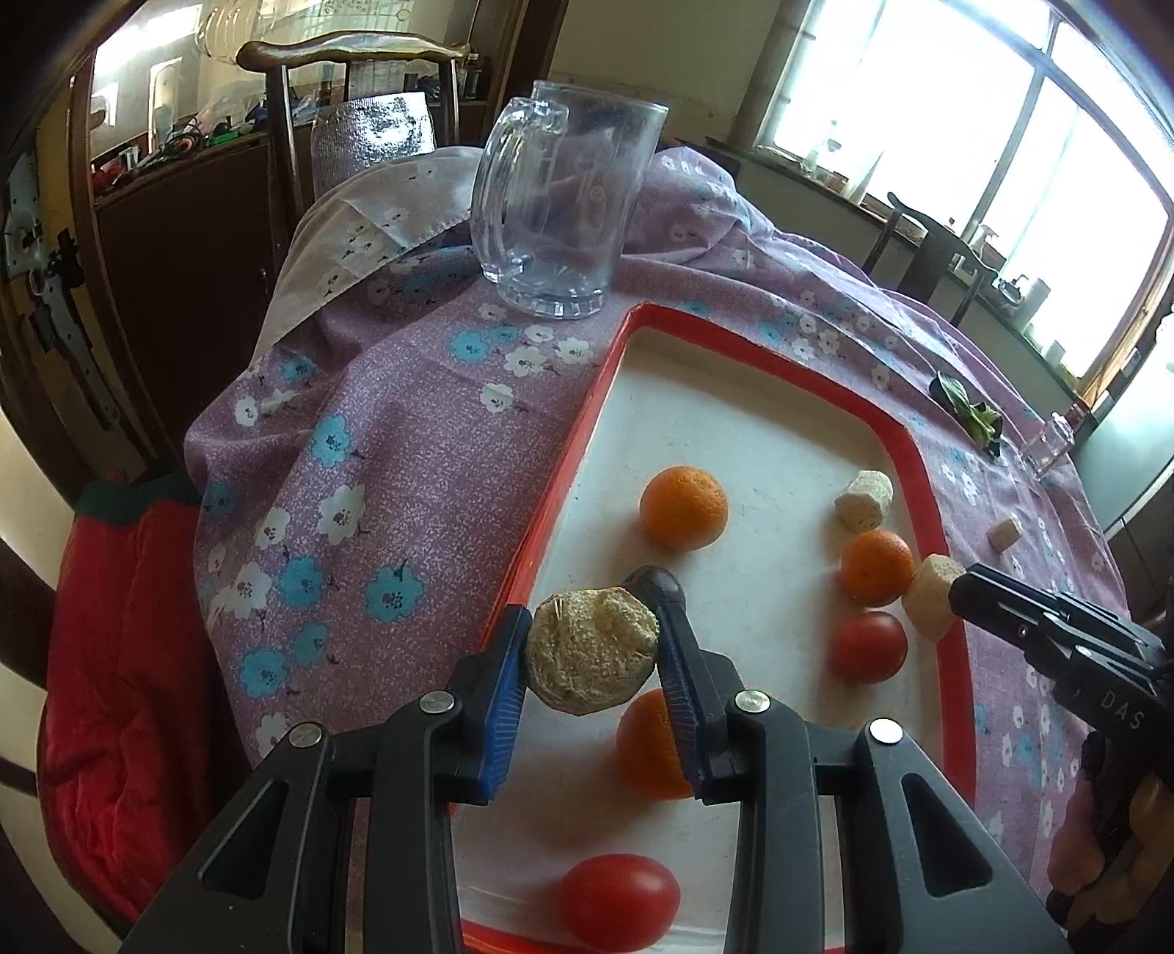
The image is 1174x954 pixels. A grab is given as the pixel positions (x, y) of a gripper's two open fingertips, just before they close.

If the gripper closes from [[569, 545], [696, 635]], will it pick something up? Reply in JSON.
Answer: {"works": false, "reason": "misses"}

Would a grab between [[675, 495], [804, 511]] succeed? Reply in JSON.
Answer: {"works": false, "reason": "finger_hits_object"}

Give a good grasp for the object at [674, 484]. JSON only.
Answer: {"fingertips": [[618, 488], [732, 562]]}

